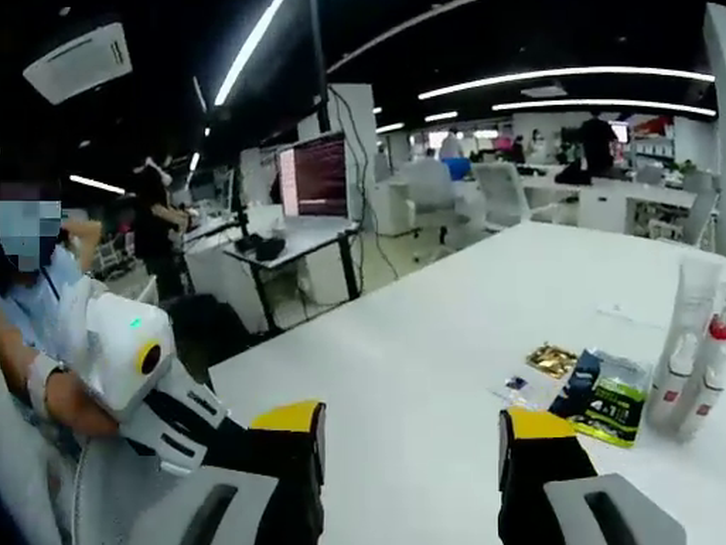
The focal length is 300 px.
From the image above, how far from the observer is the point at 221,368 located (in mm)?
469

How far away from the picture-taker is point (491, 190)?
187.3 centimetres

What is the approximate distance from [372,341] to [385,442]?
20.9 centimetres

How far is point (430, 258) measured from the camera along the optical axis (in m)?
2.698

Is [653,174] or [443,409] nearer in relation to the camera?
[443,409]

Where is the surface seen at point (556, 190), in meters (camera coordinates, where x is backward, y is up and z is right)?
(-1.965, 0.667, 1.528)

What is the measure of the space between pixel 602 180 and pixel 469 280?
9.574 feet

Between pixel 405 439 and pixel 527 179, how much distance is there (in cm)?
292.6

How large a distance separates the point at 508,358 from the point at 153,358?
1.337ft

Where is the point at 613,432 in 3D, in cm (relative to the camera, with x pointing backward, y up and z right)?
(-19.8, -17.4, 25.6)

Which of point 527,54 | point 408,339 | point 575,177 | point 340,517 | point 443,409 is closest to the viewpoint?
point 340,517

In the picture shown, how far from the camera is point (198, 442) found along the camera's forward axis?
16.5cm

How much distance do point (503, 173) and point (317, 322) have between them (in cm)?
165.1

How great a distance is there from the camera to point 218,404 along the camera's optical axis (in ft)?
0.646

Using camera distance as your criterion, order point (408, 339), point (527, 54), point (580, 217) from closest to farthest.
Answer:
1. point (408, 339)
2. point (580, 217)
3. point (527, 54)

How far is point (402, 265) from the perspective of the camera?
2799 mm

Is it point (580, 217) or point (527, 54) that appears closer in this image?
point (580, 217)

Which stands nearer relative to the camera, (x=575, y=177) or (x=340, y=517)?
(x=340, y=517)

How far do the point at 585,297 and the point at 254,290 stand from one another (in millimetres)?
1692

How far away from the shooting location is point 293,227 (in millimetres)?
771

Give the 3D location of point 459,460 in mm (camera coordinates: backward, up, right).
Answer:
(-245, -189, 89)

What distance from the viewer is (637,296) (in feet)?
1.343

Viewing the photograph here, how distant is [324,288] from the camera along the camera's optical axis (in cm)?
210.8
